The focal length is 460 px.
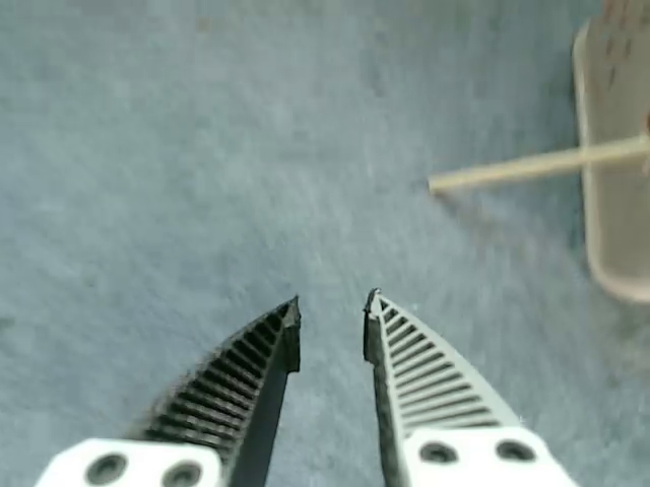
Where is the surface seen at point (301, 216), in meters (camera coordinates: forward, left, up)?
(0.227, 0.012, 0.014)

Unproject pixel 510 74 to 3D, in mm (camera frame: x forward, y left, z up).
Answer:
(227, -91, 84)

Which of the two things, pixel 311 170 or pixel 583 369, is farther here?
pixel 311 170

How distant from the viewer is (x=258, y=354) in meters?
0.106

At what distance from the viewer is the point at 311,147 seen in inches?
9.36

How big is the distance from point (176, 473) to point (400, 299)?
0.144 meters

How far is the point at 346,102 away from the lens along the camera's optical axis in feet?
0.794

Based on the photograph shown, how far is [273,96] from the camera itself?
25.3 centimetres

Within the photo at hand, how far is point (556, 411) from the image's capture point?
17.7 cm

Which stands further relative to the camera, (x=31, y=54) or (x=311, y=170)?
(x=31, y=54)

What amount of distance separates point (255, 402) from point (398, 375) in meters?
0.030

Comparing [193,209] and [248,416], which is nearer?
[248,416]

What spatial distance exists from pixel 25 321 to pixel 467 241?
0.225 metres

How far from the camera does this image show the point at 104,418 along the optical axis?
213 mm

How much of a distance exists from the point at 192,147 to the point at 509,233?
0.170 metres

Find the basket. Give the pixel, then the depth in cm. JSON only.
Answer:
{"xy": [620, 152], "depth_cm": 16.9}

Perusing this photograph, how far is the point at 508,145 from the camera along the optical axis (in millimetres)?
216

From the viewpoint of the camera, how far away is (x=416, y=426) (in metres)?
0.083
